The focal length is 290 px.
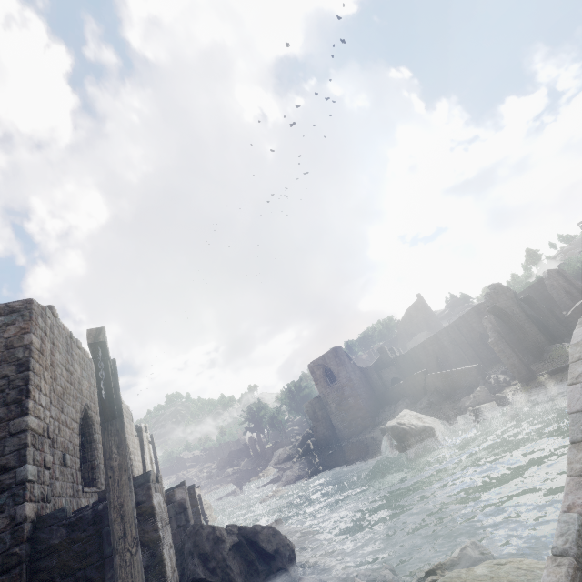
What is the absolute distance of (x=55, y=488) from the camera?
816cm

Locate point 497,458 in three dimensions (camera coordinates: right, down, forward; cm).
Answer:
(1182, 959, 1662)

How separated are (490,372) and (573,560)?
108ft

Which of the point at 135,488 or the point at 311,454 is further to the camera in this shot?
the point at 311,454

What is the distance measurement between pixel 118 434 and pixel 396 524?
13.4 m

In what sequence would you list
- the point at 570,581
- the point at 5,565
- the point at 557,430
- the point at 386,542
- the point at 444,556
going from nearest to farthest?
the point at 570,581 < the point at 5,565 < the point at 444,556 < the point at 386,542 < the point at 557,430

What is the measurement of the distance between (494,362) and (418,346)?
35.3 feet

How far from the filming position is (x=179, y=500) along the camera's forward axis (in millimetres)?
13719

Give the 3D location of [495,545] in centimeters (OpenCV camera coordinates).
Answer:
(609, 759, 869)

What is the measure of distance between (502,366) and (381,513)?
24.5 m

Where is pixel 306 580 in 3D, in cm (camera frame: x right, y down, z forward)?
(49, 886, 890)

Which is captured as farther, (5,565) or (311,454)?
(311,454)

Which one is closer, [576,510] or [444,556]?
[576,510]

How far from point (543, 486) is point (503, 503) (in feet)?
5.70

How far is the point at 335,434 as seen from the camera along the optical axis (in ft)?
139

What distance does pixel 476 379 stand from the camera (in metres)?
27.4

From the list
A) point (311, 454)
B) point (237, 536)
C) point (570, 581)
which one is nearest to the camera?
point (570, 581)

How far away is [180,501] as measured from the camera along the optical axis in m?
13.7

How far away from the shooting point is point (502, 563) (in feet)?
18.3

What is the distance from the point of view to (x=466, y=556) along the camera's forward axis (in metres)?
7.01

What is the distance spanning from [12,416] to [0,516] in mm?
1916

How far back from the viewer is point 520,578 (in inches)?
199

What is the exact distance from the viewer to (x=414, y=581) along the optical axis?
6996 mm
